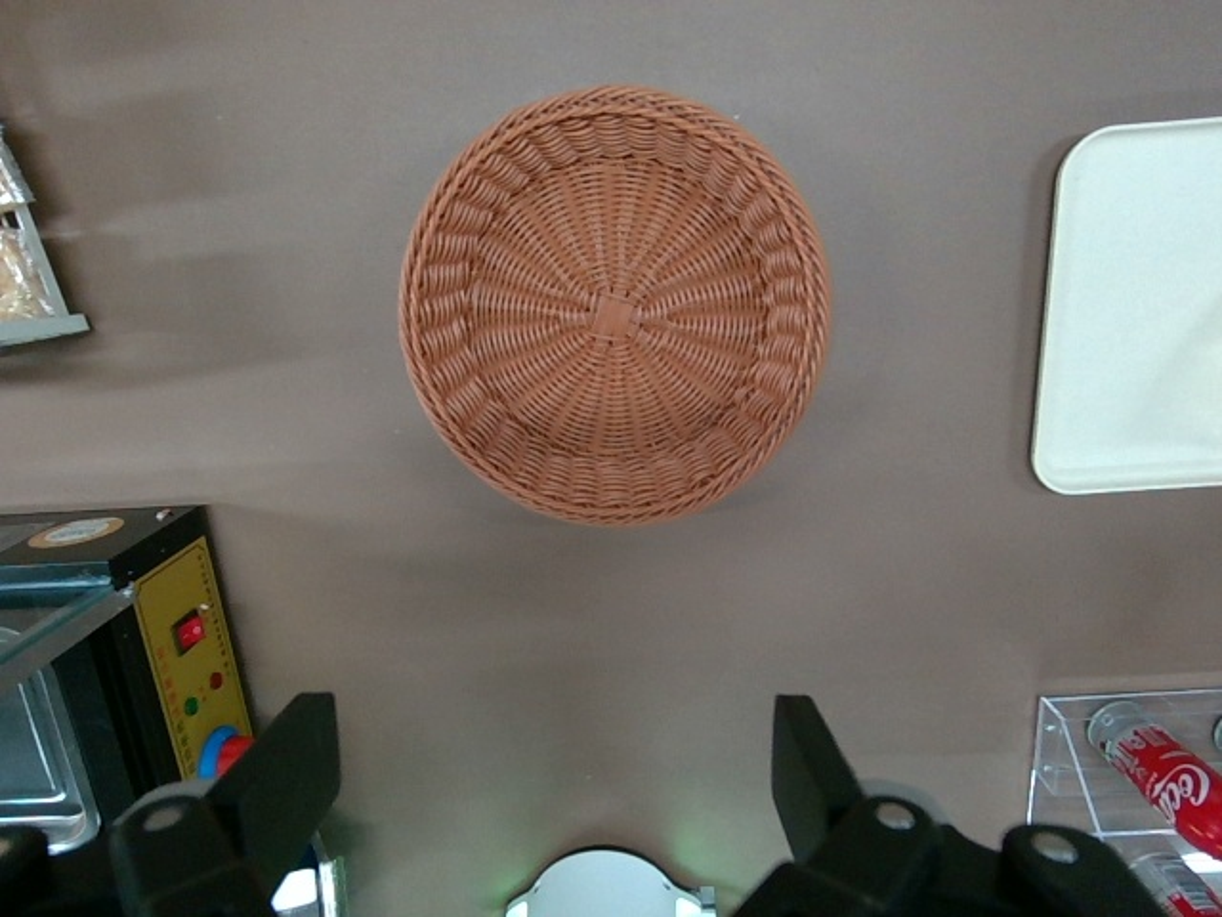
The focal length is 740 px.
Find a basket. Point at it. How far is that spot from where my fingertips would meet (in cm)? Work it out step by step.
Where the fingertips would meet: pixel (561, 705), depth ≈ 16.3 cm
Basket: pixel (617, 297), depth ≈ 54.0 cm
Ahead = object depth - fingertip depth = 54.0 - 16.3 = 37.7 cm
Right of the fingertips ≈ 1.3 cm
Down from the fingertips ≈ -17.7 cm
Straight-line distance = √(ahead² + right² + down²) = √(37.7² + 1.3² + (-17.7)²) = 41.7 cm
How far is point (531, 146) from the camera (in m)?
0.486
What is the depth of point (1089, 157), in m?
0.513
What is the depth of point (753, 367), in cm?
54.3
